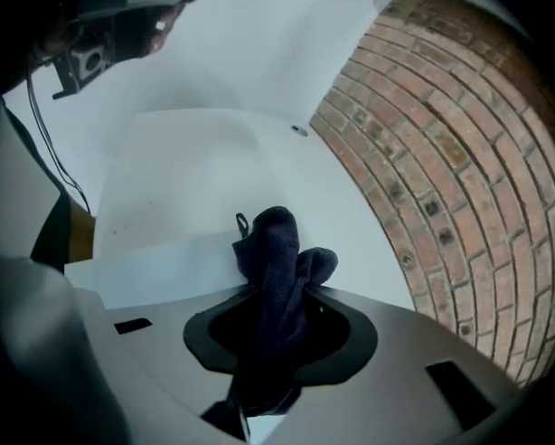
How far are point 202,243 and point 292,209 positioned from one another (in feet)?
0.513

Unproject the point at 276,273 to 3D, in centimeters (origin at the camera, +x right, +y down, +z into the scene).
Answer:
(-0.1, 3.6, 9.4)

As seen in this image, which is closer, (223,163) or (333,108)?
(223,163)

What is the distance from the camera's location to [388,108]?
0.234 m

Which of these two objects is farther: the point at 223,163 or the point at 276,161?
the point at 276,161

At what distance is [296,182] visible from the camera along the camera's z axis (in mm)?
282

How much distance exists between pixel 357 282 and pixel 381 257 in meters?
0.126

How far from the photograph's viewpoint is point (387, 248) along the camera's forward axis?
31.2 cm

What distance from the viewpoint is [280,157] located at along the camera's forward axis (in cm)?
30.3

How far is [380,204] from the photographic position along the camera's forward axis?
0.335 metres

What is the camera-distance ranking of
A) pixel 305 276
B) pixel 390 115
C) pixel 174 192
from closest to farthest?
pixel 305 276, pixel 174 192, pixel 390 115

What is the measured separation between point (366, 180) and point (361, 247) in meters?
0.216

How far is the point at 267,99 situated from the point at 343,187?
377 mm

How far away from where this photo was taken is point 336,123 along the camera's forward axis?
1.261 ft

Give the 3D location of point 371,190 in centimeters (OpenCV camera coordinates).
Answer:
(27.6, -9.3, 34.6)

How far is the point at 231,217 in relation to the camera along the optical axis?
0.196m

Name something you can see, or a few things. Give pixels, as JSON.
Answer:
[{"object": "black cable", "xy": [53, 158]}, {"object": "dark blue terry cloth", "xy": [277, 249]}]

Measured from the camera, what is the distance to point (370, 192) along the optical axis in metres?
0.353
